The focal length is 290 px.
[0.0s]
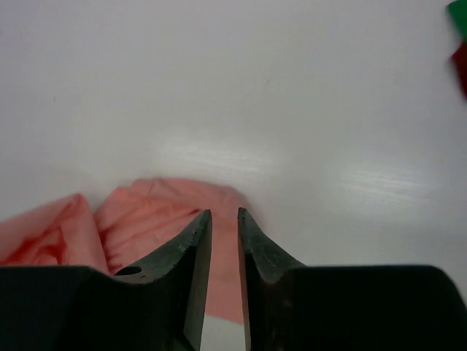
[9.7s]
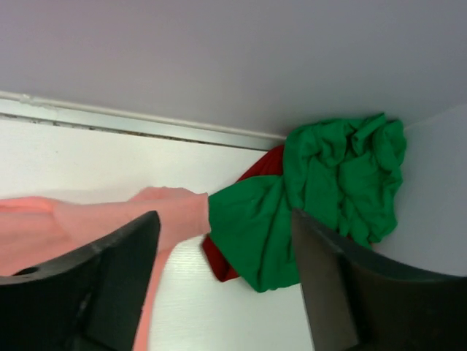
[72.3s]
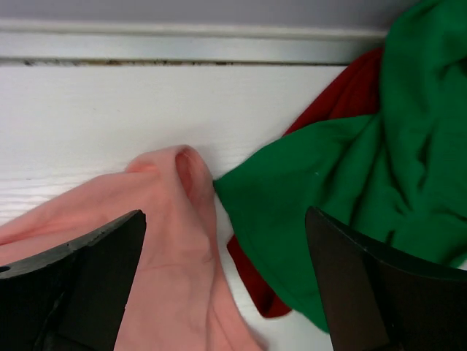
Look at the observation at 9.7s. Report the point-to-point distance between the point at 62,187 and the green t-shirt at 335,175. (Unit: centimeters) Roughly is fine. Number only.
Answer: 40
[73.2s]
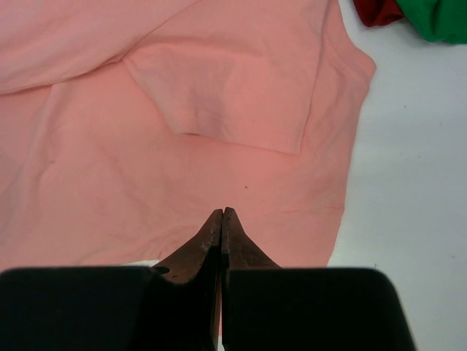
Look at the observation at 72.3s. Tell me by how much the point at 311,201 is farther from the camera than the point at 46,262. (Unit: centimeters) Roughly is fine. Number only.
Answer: 13
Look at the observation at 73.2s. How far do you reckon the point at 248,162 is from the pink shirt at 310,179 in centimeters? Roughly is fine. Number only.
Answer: 7
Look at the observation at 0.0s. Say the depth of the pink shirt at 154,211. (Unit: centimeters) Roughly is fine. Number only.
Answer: 41
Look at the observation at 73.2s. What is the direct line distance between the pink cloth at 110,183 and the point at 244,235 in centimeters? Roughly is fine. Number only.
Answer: 25
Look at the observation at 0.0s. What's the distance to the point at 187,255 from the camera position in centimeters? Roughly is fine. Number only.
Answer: 9
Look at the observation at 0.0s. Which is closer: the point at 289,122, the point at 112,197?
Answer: point at 289,122
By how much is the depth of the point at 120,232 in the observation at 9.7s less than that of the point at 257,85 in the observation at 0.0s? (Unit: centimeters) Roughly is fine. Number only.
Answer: 27
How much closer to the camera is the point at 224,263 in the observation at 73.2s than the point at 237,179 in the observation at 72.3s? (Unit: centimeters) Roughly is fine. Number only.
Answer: 15
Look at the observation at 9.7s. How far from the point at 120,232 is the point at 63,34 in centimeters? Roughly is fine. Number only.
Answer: 26
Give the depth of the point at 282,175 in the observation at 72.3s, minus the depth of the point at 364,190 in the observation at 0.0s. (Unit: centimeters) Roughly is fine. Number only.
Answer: -12
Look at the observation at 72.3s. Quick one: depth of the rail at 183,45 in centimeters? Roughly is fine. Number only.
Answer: 24
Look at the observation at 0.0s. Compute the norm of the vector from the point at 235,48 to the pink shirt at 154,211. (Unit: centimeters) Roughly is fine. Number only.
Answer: 25
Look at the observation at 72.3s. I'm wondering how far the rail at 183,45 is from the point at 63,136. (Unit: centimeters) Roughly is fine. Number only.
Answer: 12
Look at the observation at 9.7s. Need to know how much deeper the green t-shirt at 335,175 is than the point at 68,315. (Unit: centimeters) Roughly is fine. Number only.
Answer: 40
